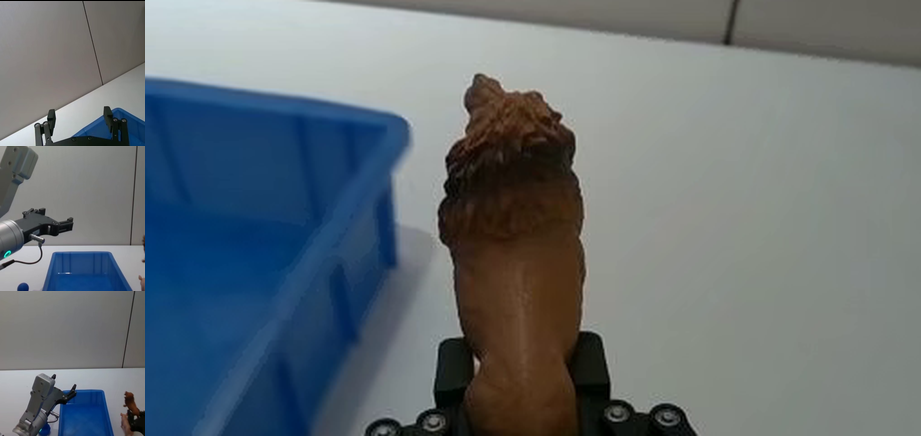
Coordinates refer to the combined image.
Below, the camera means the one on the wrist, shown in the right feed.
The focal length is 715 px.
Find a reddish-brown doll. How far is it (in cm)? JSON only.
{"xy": [513, 257], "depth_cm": 15.9}
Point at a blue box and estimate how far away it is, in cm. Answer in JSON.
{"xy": [216, 96], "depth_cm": 32.9}
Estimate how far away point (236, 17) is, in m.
0.555
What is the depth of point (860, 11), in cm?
49.7
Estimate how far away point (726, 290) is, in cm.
34.0
